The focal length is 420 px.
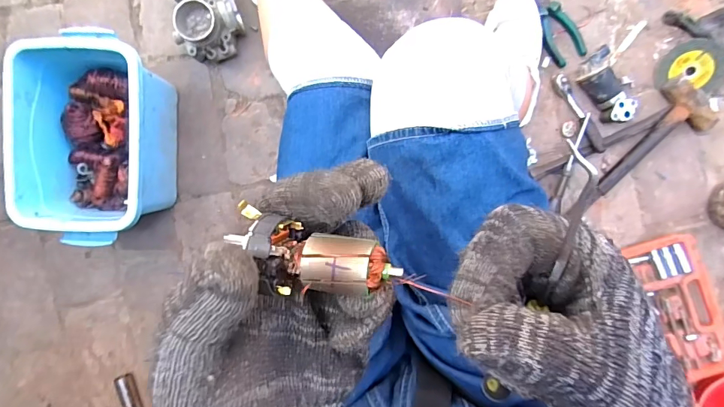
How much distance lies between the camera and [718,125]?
710 millimetres

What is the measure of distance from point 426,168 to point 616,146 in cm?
57.4

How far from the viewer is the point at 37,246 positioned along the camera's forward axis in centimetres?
75.2

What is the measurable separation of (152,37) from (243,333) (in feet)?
2.363

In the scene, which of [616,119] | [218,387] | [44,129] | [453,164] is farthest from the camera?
[616,119]

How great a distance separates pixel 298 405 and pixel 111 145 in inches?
24.62

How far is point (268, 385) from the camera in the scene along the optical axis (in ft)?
0.578

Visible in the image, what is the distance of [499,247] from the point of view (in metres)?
0.163

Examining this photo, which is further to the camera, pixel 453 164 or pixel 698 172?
pixel 698 172

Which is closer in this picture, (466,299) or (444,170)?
(466,299)

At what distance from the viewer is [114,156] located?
0.661m

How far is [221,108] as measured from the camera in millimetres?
725

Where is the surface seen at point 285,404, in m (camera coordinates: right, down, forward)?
(-0.033, 0.087, 0.182)

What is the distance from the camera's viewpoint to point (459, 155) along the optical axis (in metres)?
0.294

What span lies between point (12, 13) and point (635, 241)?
1.139 m

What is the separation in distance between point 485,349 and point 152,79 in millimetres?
645

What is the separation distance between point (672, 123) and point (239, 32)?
0.729m

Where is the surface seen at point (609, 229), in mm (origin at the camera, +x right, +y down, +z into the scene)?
(432, 45, 733)

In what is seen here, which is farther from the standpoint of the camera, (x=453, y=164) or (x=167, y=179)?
(x=167, y=179)

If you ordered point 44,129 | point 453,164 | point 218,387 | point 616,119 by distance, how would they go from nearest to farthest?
point 218,387 → point 453,164 → point 44,129 → point 616,119

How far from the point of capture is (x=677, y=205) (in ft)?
2.368

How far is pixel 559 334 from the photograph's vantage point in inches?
5.66

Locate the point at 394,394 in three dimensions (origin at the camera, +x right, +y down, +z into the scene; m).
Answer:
(0.029, 0.170, 0.373)
